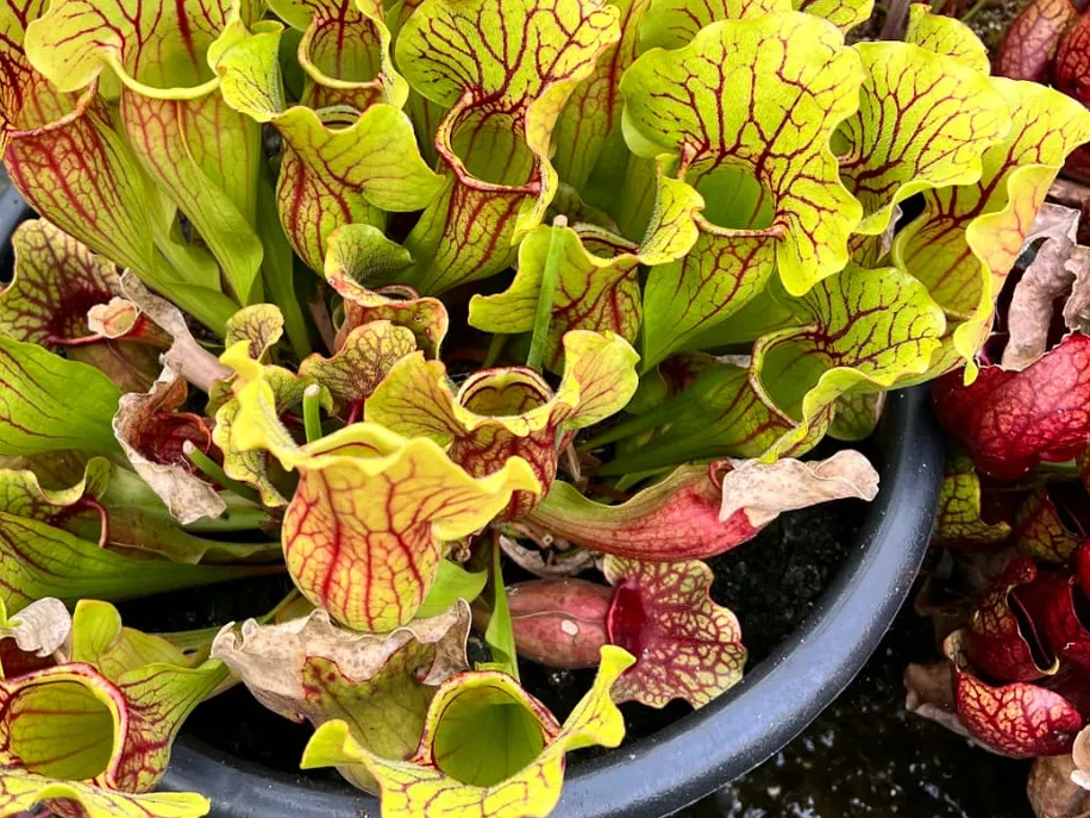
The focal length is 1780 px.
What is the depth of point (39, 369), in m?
0.45
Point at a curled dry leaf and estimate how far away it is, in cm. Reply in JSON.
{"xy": [343, 663], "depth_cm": 40.8}
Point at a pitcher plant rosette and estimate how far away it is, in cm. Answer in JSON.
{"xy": [373, 275], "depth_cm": 46.1}
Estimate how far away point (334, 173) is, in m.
0.43
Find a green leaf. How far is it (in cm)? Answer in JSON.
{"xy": [158, 26], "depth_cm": 43.8}
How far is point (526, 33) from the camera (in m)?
0.42
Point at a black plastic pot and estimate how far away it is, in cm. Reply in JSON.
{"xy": [592, 784], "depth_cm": 44.7}
